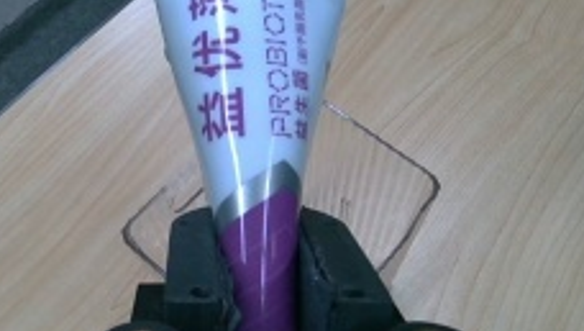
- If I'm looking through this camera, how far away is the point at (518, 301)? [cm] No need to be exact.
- ~33 centimetres
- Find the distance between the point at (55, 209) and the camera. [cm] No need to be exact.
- ~36 centimetres
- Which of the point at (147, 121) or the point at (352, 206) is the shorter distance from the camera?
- The point at (352, 206)
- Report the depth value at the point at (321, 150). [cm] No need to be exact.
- ~29 centimetres
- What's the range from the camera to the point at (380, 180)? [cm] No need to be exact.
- ~28 centimetres
